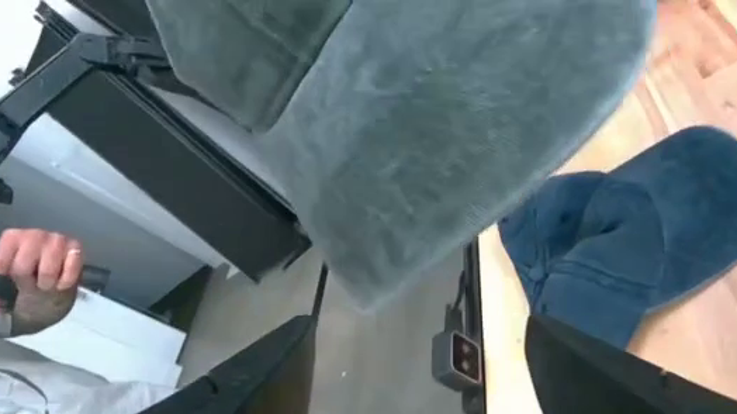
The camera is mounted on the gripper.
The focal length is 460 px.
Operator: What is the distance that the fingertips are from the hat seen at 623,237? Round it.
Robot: approximately 33 cm
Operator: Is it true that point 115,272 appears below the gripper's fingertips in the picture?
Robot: no
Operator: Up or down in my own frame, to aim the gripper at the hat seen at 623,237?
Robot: down
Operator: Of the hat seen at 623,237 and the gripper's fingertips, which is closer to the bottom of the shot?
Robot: the gripper's fingertips
